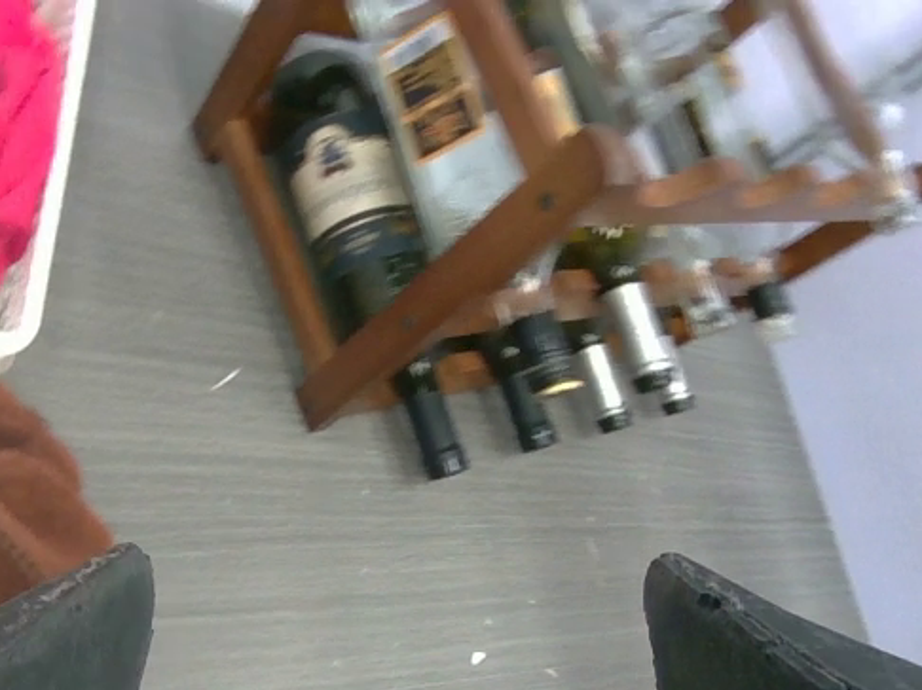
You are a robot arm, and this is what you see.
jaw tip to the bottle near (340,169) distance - 42.3 cm
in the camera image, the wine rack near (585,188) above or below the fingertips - Above
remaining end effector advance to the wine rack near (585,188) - 22.0 cm
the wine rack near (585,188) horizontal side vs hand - Right
